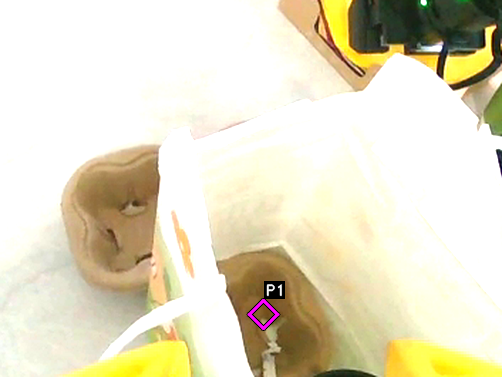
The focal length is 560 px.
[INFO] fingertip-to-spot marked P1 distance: 34 centimetres
